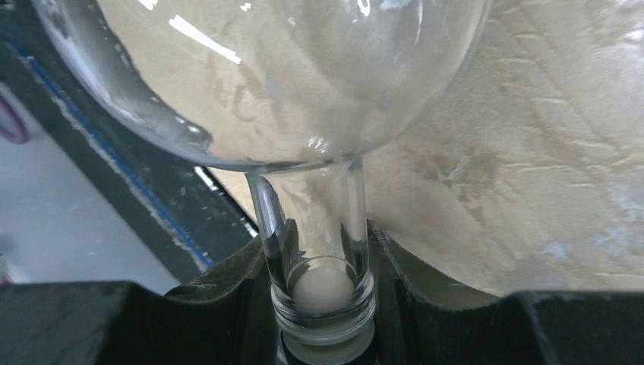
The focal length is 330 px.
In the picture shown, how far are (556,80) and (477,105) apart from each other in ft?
0.08

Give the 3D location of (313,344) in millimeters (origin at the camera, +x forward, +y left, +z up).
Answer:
(98, 4, -47)

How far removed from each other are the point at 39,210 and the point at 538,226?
443 millimetres

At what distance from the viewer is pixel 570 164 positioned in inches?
4.27

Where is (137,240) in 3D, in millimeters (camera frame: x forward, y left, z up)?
(265, 154, -43)

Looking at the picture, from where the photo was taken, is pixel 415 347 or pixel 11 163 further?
pixel 11 163

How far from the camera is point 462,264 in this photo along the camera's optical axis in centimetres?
14.4

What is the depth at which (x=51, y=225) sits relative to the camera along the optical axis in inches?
13.59

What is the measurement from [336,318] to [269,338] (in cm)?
2.0

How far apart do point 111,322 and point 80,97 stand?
24.6 centimetres

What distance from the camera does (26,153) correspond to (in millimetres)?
296

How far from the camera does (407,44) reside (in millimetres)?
112

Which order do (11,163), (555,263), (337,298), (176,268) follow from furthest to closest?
(11,163)
(176,268)
(555,263)
(337,298)

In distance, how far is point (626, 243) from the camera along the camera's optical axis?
0.11 m

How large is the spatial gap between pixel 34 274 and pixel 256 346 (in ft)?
1.82

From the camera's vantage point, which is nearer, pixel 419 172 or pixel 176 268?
pixel 419 172

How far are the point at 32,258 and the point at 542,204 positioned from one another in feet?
1.88

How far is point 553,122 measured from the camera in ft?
0.35

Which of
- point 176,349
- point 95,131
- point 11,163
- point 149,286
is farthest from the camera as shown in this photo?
point 11,163

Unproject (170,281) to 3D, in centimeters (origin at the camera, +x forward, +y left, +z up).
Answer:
(27.0, 13.0, -7.8)

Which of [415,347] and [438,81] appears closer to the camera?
[415,347]

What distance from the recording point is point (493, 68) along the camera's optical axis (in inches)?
4.22

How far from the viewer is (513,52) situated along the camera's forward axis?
0.337 ft
